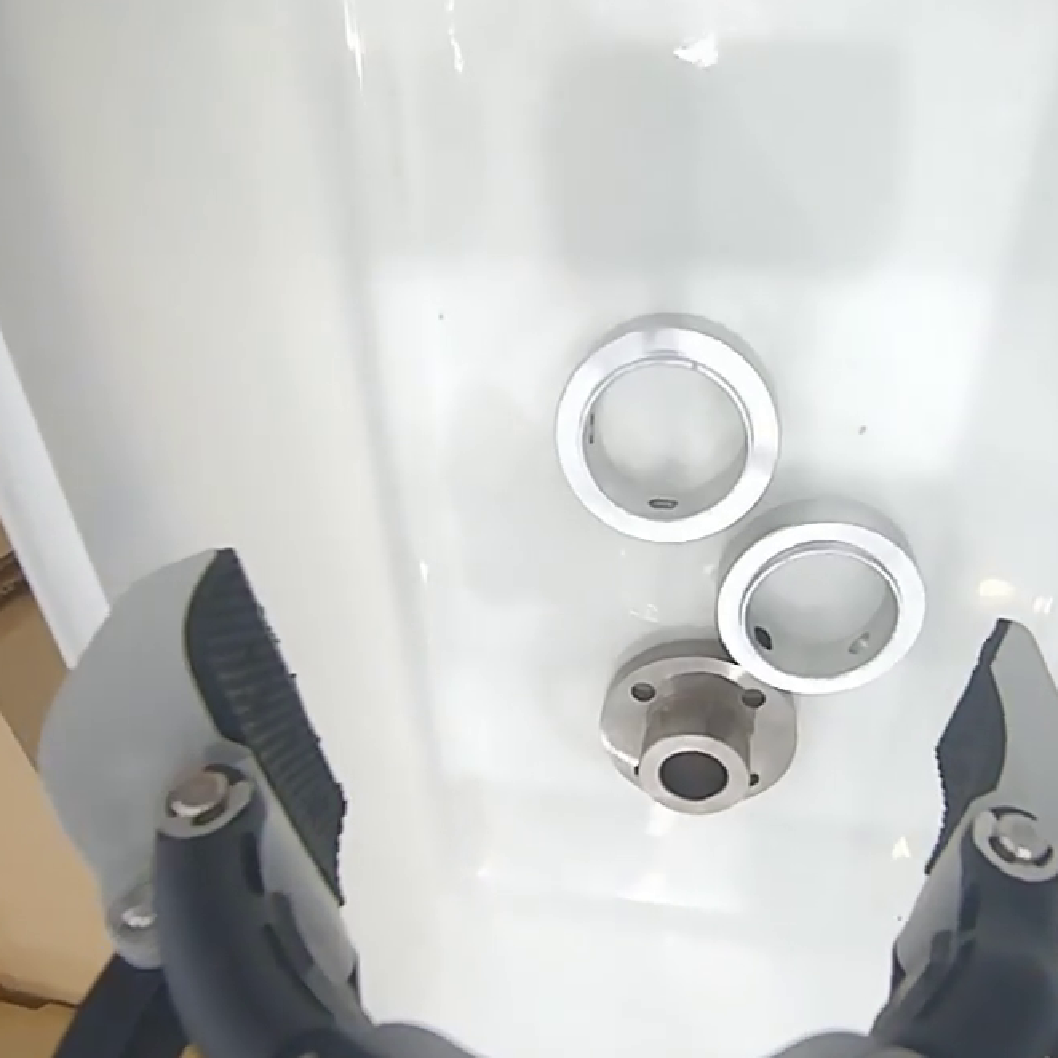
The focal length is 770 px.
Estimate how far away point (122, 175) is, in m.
0.167
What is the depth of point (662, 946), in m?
0.285
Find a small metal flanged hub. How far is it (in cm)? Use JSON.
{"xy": [686, 726], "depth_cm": 20.0}
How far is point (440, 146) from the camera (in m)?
0.156
